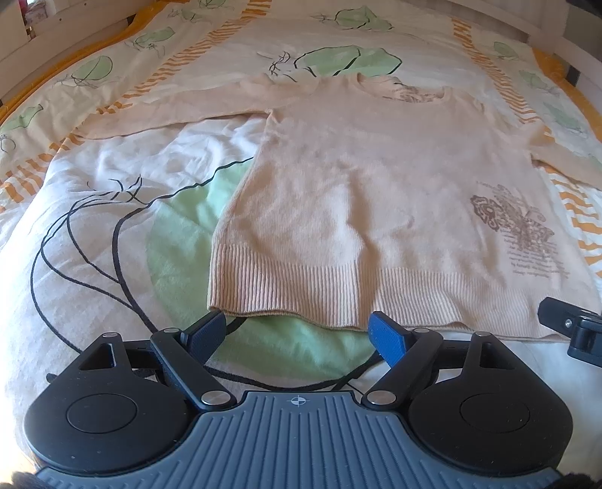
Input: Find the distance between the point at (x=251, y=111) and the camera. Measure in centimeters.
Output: around 36.4 centimeters
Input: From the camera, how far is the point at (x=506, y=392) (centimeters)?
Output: around 5.1 centimeters
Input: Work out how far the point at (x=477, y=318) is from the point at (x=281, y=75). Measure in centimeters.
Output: around 50.3 centimeters
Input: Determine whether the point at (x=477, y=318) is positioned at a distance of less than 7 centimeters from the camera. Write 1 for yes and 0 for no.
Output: 0
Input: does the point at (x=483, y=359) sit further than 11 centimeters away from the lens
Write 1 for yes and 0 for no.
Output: 0
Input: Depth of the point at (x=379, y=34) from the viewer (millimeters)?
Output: around 658 millimeters
